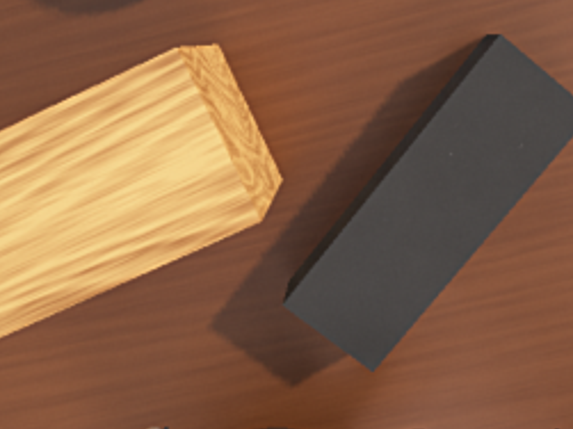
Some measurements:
The distance between the lens and the spot at pixel (195, 172) is 22.1 cm.
Comparing the block near (434, 199) and the spot at pixel (170, 405), the more distant object is the spot at pixel (170, 405).
The estimated depth of the spot at pixel (291, 101) from the camera is 28.2 cm.
The spot at pixel (341, 106) appears at a camera distance of 28.1 cm.
The distance separating the block near (434, 199) and the spot at pixel (154, 409) is roughly 12.4 cm.
Seen from the camera, the spot at pixel (154, 409) lies at a depth of 30.6 cm.
The estimated depth of the spot at pixel (469, 181) from the camera is 25.4 cm.
